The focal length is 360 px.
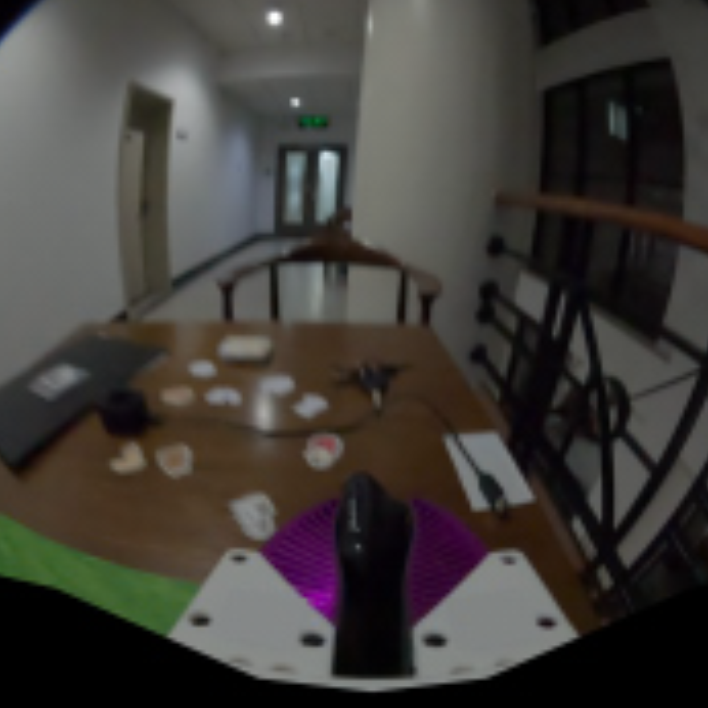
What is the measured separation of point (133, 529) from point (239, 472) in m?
0.100

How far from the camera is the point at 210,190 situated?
4571 millimetres

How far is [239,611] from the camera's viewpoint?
6.8 cm

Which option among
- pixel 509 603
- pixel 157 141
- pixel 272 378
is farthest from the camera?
pixel 157 141

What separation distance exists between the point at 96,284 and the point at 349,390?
3.049m

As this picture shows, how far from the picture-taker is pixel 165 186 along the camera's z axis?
3.365 meters

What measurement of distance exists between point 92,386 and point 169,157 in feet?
13.767

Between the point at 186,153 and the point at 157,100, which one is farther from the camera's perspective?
the point at 186,153

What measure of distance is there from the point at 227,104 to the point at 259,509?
6119 mm

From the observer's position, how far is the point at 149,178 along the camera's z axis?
329.5cm

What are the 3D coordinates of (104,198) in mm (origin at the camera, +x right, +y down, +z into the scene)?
(-2183, -1363, 2289)

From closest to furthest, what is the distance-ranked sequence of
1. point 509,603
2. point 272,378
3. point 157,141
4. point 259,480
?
point 509,603 < point 259,480 < point 272,378 < point 157,141

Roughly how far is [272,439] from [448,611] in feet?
0.814

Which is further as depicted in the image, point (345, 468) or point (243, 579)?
point (345, 468)

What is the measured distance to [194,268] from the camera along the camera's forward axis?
4.479m

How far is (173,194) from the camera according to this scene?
11.860ft

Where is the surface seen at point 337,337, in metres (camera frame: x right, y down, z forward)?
(-0.023, -0.023, 0.500)

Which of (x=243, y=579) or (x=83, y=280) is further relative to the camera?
(x=83, y=280)

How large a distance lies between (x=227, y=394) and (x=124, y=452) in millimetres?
127

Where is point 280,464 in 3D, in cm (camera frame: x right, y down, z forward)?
(-5.9, 8.7, 27.1)

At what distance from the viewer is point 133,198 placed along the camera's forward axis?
3145mm

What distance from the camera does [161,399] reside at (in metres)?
0.346

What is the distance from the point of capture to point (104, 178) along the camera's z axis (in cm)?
219.3
